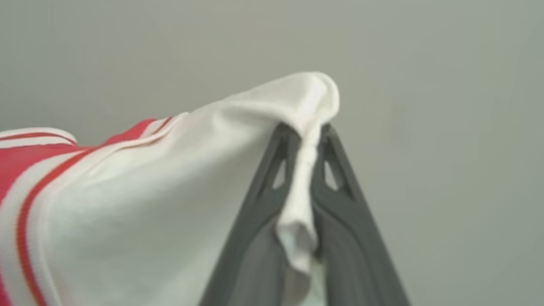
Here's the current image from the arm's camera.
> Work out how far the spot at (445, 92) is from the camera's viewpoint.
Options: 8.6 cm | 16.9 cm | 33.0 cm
33.0 cm
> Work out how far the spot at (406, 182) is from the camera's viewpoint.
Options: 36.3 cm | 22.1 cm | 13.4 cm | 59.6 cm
36.3 cm
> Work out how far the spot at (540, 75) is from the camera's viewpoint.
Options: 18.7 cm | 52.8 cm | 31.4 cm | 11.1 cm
31.4 cm
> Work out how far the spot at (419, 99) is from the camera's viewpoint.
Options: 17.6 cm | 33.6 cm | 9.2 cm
33.6 cm
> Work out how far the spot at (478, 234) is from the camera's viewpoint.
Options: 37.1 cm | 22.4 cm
37.1 cm
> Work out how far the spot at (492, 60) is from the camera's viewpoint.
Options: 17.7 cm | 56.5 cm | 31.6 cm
31.6 cm
